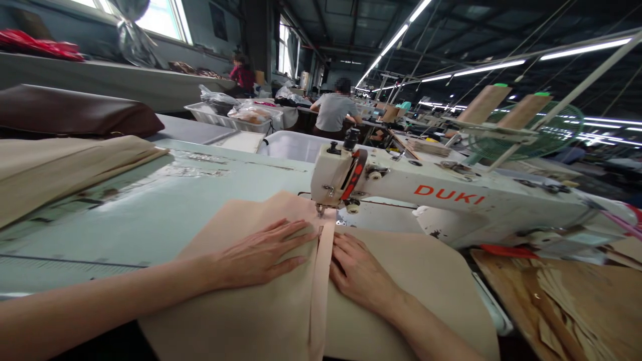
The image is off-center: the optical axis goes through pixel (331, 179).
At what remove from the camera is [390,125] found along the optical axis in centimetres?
200.4

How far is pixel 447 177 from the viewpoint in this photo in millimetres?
220

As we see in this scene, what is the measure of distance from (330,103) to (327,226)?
1.667 m

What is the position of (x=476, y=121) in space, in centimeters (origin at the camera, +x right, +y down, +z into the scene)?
(35.5, -19.0, 38.0)

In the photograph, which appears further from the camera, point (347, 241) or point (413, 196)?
point (347, 241)

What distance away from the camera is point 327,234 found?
11.74 inches

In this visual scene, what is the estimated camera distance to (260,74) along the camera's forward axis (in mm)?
3712

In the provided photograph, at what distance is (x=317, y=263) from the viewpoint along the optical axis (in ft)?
0.813

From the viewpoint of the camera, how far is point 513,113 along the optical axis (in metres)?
0.391

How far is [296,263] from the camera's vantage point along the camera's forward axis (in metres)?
0.243

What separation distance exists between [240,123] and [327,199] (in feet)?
4.714

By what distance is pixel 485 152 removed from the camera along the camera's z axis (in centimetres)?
77.7

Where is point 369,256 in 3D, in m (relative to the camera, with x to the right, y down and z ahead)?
(0.060, 0.167, 0.252)

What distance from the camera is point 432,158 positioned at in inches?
44.02

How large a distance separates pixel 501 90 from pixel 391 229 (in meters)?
0.471

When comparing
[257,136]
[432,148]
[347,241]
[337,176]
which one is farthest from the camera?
[432,148]

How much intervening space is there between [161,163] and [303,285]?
52.6 cm

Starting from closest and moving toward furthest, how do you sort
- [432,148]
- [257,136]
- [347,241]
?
[347,241], [257,136], [432,148]

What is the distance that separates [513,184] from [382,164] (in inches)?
8.82

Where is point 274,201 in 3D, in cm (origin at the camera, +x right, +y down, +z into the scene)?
(-13.8, 6.9, 36.9)

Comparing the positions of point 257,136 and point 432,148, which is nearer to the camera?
point 257,136

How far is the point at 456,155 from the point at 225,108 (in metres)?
2.260
